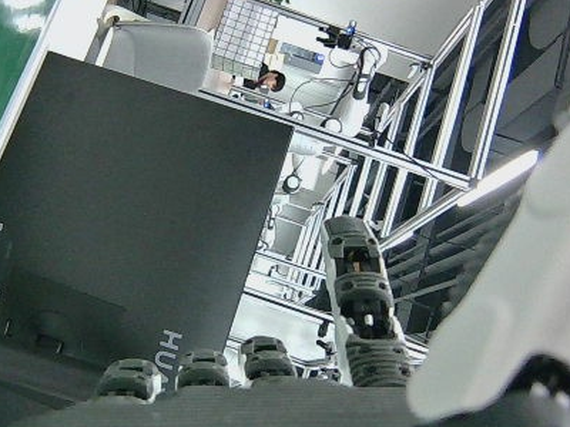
Distance to the point at (221, 238) exceeds distance to the point at (569, 380) by how much?
A) 0.880 m
B) 1.453 m
C) 0.533 m
-> C
Tell me which of the point at (4, 20) and the point at (184, 50) is more distant from the lens.
A) the point at (184, 50)
B) the point at (4, 20)
-> A
Let me know the depth of the point at (529, 238).
A) 0.145 m
B) 0.077 m
-> B
